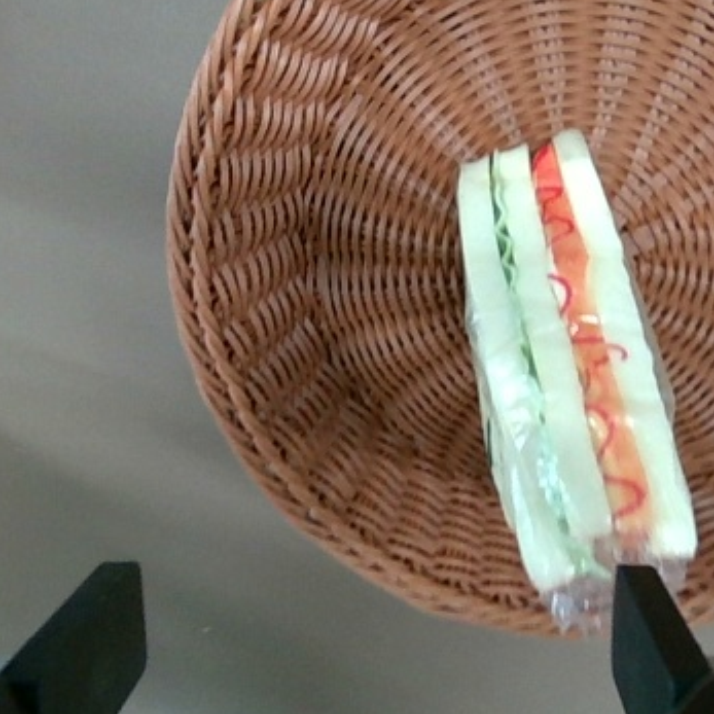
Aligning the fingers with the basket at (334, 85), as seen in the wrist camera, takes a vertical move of 12 centimetres up.
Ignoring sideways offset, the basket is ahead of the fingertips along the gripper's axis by 16 centimetres.
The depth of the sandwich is 24 centimetres.
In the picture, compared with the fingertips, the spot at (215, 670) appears lower.
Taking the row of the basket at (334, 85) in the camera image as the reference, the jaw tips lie below it.
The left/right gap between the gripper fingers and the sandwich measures 5 centimetres right.
